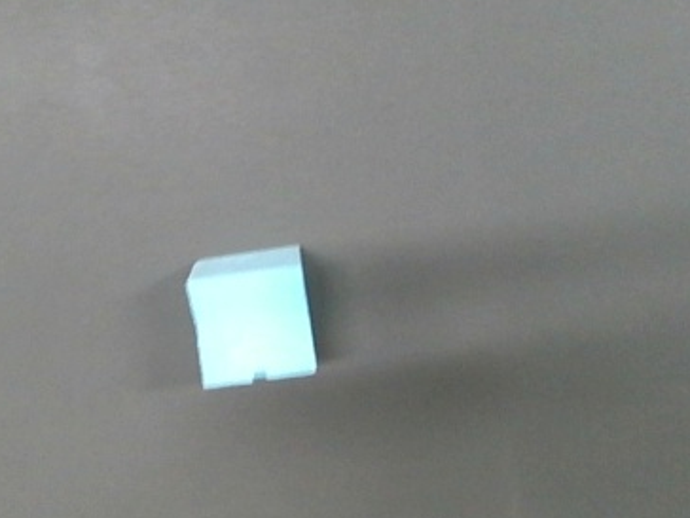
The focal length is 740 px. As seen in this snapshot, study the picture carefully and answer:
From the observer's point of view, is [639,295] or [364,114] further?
[639,295]

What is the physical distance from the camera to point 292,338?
36.9cm

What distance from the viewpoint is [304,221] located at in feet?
1.408

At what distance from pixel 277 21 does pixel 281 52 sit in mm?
16

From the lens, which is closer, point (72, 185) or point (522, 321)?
point (72, 185)

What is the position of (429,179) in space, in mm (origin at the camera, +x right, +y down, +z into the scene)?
(47, -45, 432)

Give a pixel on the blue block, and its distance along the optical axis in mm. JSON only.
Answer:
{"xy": [254, 317], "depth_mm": 366}

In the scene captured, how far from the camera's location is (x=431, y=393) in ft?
1.485

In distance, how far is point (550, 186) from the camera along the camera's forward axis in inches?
17.32

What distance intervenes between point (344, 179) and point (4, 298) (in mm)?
213

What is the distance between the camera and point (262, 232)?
428mm

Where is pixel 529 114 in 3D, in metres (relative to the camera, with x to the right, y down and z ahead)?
(0.102, -0.081, 0.432)

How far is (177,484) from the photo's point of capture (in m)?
0.447

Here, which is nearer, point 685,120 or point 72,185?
point 72,185

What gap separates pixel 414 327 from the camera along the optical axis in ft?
1.461

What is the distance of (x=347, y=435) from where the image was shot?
452 millimetres

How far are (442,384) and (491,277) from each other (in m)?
0.070

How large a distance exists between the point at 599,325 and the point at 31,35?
0.370 m
